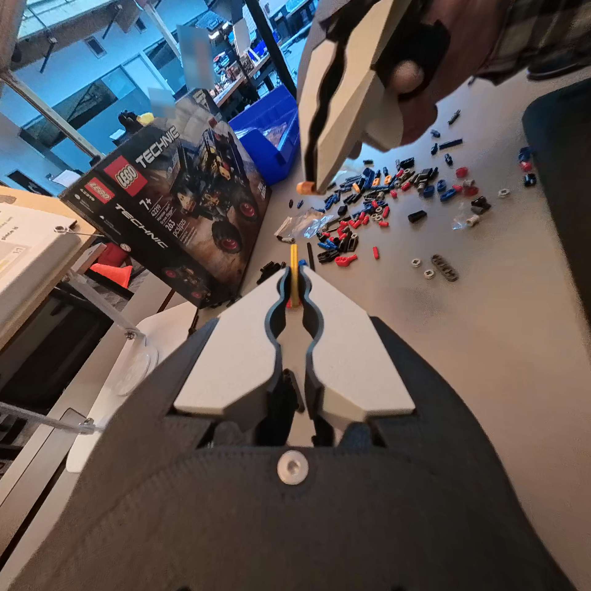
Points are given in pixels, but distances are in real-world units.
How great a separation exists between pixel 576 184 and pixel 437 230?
9.0cm

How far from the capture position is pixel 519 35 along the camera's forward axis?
18.1 centimetres

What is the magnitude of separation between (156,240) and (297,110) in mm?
457

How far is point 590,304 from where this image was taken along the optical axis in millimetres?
144

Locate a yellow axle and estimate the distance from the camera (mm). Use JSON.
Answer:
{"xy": [293, 262], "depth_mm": 138}

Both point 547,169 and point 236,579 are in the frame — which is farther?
point 547,169

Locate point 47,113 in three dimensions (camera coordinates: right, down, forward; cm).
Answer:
(-480.8, -352.5, 480.8)

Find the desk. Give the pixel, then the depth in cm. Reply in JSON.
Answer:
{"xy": [448, 335], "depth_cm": 17.9}

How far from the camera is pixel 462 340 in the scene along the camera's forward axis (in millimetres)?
173

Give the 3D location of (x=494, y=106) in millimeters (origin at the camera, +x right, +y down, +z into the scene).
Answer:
(235, -223, 294)

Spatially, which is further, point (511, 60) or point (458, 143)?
point (458, 143)

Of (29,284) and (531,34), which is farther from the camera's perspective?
(29,284)

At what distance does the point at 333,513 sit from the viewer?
1.70 inches

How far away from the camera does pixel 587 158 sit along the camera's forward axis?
18.1 centimetres

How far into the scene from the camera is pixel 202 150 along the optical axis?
33.4 centimetres

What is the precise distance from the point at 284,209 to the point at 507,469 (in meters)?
0.397

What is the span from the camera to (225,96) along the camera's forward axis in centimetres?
228.0

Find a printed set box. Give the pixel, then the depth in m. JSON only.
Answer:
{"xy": [179, 204], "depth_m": 0.283}

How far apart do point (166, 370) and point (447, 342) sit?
17.9 cm

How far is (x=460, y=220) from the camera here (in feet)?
0.751
